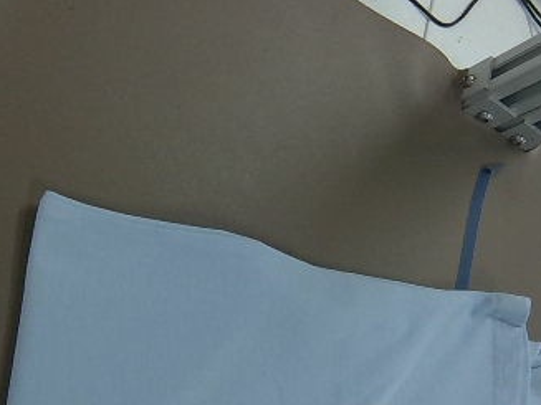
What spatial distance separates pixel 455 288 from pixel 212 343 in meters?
0.176

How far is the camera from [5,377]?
1.028 feet

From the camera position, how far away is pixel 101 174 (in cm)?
36.5

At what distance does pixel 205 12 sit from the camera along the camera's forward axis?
427mm

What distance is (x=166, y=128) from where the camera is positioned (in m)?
0.392

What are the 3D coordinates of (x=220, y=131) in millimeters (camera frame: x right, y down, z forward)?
(-26, -38, 411)

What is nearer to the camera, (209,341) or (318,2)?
(209,341)

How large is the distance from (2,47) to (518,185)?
348mm

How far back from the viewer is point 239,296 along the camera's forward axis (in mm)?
387

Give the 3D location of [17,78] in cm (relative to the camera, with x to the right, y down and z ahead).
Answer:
(-11.7, -5.7, 35.5)

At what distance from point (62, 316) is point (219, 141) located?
0.422ft

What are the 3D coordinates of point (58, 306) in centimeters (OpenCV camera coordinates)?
(-9.4, 4.6, 33.4)

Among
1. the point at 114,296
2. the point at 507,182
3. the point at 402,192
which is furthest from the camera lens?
the point at 507,182

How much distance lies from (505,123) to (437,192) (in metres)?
0.072

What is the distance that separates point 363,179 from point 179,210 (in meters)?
0.125

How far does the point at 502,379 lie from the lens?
1.560 feet

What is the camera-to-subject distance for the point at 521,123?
1.684 feet

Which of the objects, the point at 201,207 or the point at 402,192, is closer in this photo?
the point at 201,207

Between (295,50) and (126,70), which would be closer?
(126,70)

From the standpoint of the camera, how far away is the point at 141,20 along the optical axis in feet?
1.320

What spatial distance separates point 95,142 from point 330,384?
0.173m

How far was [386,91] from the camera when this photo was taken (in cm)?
48.8

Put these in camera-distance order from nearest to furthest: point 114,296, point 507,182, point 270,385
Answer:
point 114,296 → point 270,385 → point 507,182
